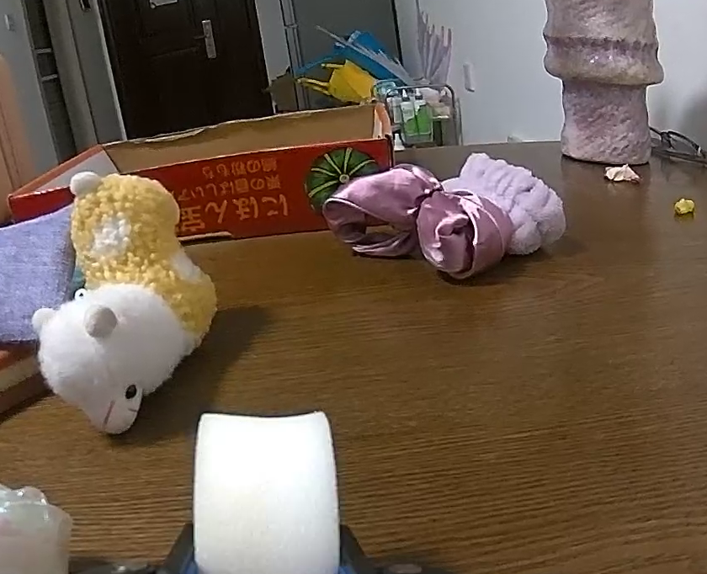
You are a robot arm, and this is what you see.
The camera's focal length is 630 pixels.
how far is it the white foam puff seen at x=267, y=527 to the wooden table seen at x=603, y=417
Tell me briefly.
0.19 m
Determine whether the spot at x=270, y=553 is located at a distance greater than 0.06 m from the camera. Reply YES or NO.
YES
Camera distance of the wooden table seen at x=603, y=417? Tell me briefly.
Looks like 0.25 m.
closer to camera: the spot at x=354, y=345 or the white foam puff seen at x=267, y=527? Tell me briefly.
The white foam puff seen at x=267, y=527 is nearer.
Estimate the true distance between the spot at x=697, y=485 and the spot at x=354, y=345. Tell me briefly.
My estimate is 0.18 m.
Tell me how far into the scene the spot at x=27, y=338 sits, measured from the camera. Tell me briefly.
Roughly 0.28 m.
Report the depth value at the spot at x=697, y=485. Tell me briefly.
It's about 0.21 m away.
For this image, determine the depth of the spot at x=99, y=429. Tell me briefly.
The spot at x=99, y=429 sits about 0.26 m away.
